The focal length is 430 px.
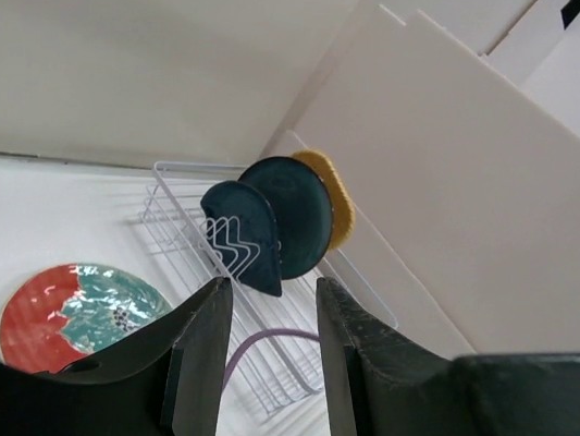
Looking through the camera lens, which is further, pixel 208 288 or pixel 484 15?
pixel 484 15

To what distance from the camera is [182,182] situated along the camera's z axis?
33.44 inches

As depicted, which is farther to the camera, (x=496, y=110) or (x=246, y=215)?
(x=496, y=110)

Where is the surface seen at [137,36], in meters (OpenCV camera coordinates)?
(-0.222, -0.263, 0.626)

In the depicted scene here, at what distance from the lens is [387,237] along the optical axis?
0.900 meters

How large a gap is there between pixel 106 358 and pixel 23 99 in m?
0.638

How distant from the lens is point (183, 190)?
0.834m

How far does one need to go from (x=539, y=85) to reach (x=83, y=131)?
1748 millimetres

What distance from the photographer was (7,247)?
512mm

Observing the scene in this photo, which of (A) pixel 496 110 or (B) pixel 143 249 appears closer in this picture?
(B) pixel 143 249

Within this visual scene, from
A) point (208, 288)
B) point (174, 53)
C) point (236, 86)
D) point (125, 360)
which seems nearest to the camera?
point (125, 360)

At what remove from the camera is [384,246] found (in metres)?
0.903

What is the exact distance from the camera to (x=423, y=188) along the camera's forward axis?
0.850 m

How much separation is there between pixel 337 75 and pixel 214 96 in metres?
0.292

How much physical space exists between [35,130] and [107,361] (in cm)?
67.6

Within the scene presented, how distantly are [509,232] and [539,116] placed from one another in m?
0.204

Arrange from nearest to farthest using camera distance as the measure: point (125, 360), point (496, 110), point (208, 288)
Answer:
point (125, 360) → point (208, 288) → point (496, 110)

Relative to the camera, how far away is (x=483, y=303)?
0.792 metres

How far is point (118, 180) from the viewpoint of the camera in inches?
28.91

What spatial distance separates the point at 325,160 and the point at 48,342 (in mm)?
517

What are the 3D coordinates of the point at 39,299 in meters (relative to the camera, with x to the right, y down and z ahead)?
(-0.283, 0.092, 0.473)

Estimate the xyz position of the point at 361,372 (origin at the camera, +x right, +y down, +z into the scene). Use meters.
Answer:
(0.012, 0.025, 0.069)

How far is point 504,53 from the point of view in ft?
4.909
